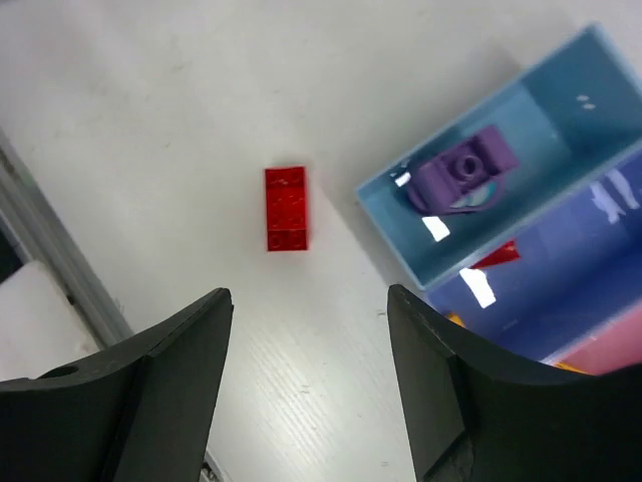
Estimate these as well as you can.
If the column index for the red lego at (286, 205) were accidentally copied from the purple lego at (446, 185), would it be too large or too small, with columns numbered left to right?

Too large

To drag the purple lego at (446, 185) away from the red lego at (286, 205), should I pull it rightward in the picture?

Yes

